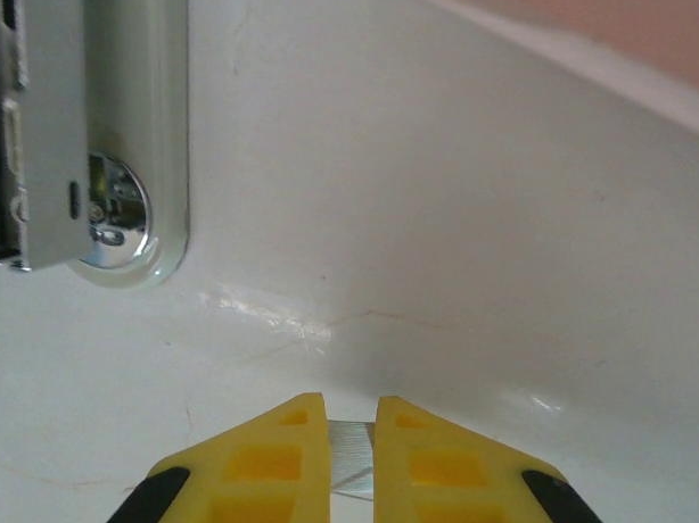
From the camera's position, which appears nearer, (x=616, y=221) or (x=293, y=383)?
(x=616, y=221)

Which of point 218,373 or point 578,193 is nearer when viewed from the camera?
point 578,193

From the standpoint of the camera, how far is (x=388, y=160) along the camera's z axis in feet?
0.320

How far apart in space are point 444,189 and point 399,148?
1.3 cm

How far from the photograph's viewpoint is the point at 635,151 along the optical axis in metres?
0.086

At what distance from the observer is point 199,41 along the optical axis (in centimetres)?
10.0

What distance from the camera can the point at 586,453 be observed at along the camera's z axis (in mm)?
103

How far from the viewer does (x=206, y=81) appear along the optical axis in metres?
0.102

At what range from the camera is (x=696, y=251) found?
3.48 inches

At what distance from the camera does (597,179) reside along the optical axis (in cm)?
8.9

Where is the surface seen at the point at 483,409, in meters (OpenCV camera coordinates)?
(0.032, 0.036, 0.107)

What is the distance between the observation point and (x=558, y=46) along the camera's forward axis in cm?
8.5

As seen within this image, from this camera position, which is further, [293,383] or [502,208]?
[293,383]

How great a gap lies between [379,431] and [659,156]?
7.4cm

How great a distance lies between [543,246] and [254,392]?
81mm

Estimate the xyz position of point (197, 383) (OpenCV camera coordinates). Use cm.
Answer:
(-4.2, 3.4, 12.4)

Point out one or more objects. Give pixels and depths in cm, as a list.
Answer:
- thin grey staple strip (351, 448): 11.5 cm

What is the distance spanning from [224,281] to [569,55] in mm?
91
